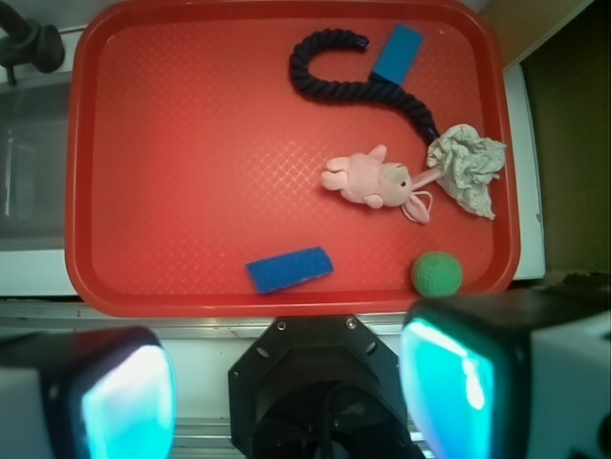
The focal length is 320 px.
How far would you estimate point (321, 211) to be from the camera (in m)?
0.284

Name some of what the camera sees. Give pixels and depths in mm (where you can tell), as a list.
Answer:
- green ball (437,273): 251 mm
- bunny (368,180): 262 mm
- white paper (469,164): 265 mm
- tray (191,172): 285 mm
- dark blue rope (353,88)
- blue sponge (398,53): 288 mm

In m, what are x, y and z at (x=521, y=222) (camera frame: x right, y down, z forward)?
(0.228, -0.012, 0.298)

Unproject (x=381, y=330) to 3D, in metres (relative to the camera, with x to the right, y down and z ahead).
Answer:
(0.079, 0.085, 0.275)

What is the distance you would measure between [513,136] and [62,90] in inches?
18.27

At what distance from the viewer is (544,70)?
28.8cm

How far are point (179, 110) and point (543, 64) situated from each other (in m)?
0.363

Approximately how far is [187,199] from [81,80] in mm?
153

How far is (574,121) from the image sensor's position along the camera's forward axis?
26.1cm

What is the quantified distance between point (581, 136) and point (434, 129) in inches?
5.17

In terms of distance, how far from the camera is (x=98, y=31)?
0.931 feet

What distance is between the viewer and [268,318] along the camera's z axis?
0.277m

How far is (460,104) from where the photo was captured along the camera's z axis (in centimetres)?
29.8

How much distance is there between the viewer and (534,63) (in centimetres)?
29.9

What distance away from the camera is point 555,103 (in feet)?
0.916
